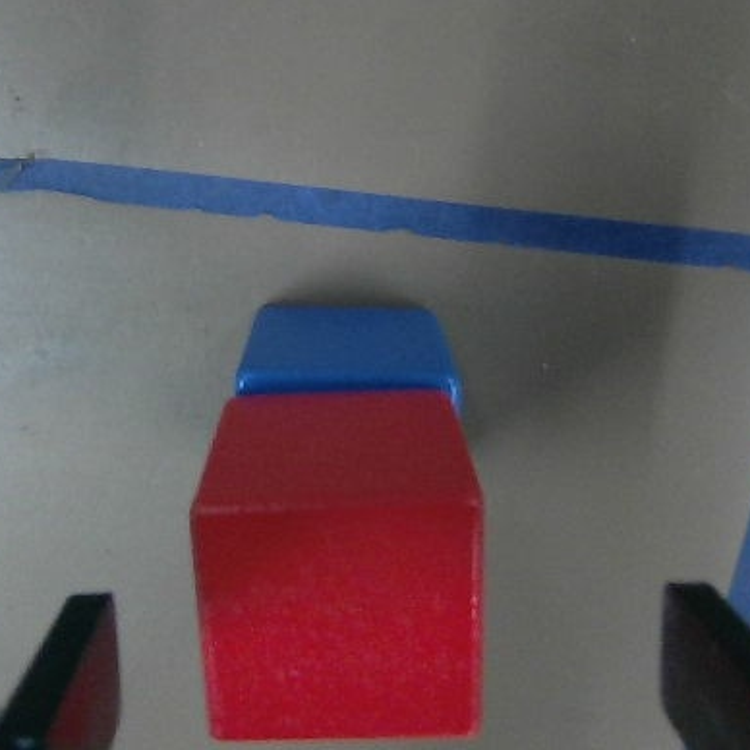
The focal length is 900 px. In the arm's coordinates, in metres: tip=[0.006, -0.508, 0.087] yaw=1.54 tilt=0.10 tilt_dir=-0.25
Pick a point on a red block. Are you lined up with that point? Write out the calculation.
Red block: pixel (337, 507)
Going straight down, the gripper lands at: (383, 609)
Gap right in the image ≈ -0.008 m
Gap up in the image ≈ 0.022 m
Image right, in the arm's axes = (cos(yaw), sin(yaw)) = (cos(1.54), sin(1.54)) = (0.031, 1.000)
Image up, in the arm's axes = (-sin(yaw), cos(yaw)) = (-1.000, 0.031)
Move = gap right · image right + gap up · image up = -0.008 · (0.031, 1.000) + 0.022 · (-1.000, 0.031) = (-0.022, -0.007) m
New position = tip + move = (0.006, -0.508) + (-0.022, -0.007) = (-0.016, -0.515) m
Distance to move = √((-0.022)² + (-0.007)²) = 0.023 m
Lined up (within 0.02 m)? 0.023 ≥ 0.02, so no
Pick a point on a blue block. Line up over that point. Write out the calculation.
Blue block: pixel (306, 348)
Going straight down, the gripper lands at: (383, 609)
Gap right in the image ≈ -0.015 m
Gap up in the image ≈ 0.033 m
Image right, in the arm's axes = (cos(yaw), sin(yaw)) = (cos(1.54), sin(1.54)) = (0.031, 1.000)
Image up, in the arm's axes = (-sin(yaw), cos(yaw)) = (-1.000, 0.031)
Move = gap right · image right + gap up · image up = -0.015 · (0.031, 1.000) + 0.033 · (-1.000, 0.031) = (-0.033, -0.014) m
New position = tip + move = (0.006, -0.508) + (-0.033, -0.014) = (-0.027, -0.522) m
Distance to move = √((-0.033)² + (-0.014)²) = 0.036 m
Already lined up (within 0.02 m)? 0.036 ≥ 0.02, so no
